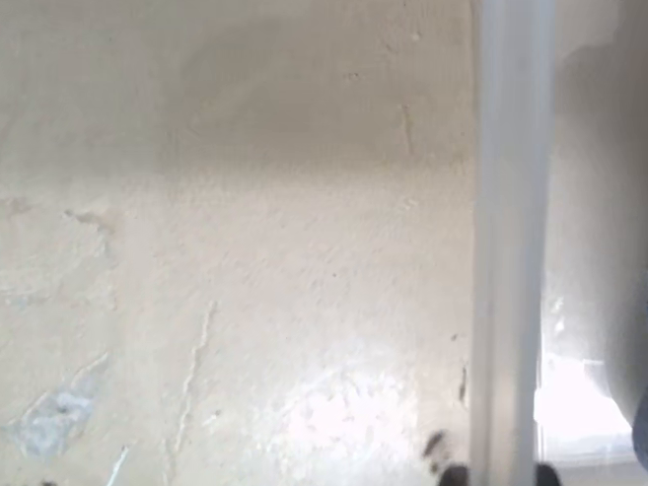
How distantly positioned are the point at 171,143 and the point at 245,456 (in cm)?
7.4

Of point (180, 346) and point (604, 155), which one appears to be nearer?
point (604, 155)

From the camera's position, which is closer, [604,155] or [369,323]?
[604,155]

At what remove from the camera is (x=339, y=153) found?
0.161m

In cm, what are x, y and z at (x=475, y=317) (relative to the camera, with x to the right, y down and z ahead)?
(3.8, 1.7, 16.7)

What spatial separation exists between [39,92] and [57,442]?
7.8 centimetres

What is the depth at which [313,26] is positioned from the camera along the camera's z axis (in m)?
0.154

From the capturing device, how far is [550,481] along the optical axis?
0.091 meters

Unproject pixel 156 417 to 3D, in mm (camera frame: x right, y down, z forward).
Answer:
(-36, 37, 183)

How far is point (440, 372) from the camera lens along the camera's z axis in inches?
6.76

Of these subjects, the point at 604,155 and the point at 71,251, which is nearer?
the point at 604,155

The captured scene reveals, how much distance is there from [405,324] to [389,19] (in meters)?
0.070

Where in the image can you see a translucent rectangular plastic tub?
(513, 6)

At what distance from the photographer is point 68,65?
0.536ft

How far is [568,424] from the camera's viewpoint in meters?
0.172

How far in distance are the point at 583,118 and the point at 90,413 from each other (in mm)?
134

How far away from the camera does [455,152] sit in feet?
0.515

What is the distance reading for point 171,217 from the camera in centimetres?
17.0
